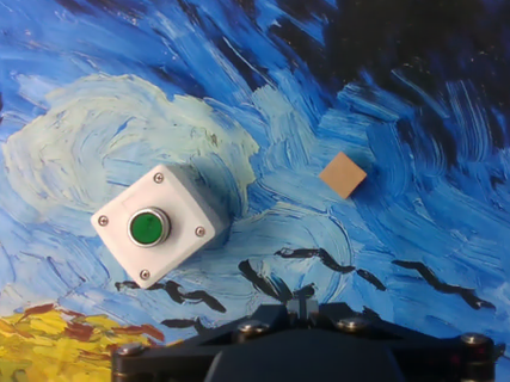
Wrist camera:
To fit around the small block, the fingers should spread 29 millimetres.
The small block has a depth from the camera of 452 millimetres.
